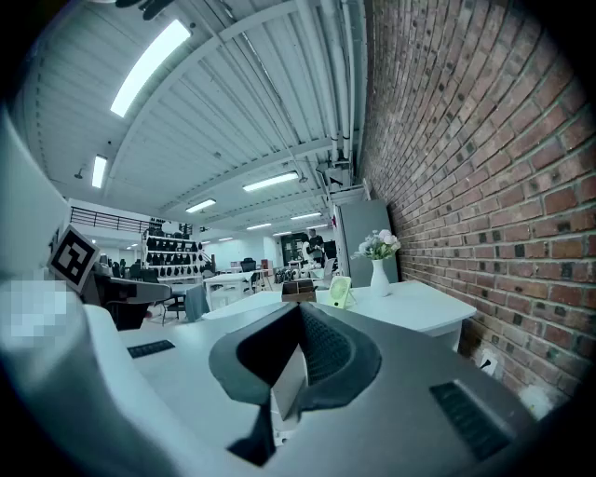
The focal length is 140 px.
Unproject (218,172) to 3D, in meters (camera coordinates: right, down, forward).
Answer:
(-1.721, -1.297, 2.614)

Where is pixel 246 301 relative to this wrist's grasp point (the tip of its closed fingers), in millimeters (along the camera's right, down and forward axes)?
(-358, 403, 771)

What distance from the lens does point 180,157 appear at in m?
1.94

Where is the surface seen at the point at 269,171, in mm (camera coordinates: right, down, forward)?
(-657, -1349, 2881)

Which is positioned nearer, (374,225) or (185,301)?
(374,225)

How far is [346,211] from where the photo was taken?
1.42 m

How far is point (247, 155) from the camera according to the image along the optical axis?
2.30m

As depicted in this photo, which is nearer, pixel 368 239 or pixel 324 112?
pixel 368 239

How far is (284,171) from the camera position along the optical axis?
294.0 cm

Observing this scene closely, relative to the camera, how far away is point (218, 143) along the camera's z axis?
1909mm

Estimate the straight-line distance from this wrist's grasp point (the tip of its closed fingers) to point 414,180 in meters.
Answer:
1.14

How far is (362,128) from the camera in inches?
59.47

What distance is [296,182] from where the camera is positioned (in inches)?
135.45

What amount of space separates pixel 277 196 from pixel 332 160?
2163mm

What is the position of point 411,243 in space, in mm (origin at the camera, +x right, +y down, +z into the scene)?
(930, 78, 1009)

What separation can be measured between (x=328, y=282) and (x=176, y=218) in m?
4.99

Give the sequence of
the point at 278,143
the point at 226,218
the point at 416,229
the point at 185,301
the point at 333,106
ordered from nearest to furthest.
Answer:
the point at 416,229 → the point at 333,106 → the point at 185,301 → the point at 278,143 → the point at 226,218

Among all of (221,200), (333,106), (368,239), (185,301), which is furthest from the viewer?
(221,200)

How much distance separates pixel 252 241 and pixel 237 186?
1.75 meters

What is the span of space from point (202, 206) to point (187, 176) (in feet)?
3.01

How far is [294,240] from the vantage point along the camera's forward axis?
4332 mm

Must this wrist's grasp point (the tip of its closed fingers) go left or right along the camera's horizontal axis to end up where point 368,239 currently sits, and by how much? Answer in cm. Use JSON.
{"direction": "right", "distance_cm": 37.8}

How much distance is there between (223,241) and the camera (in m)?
4.44

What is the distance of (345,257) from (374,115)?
4.806 ft

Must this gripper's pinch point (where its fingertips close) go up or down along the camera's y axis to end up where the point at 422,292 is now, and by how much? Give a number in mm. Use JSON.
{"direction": "down", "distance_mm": 243}

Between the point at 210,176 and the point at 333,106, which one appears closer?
the point at 333,106

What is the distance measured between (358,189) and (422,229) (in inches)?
50.22
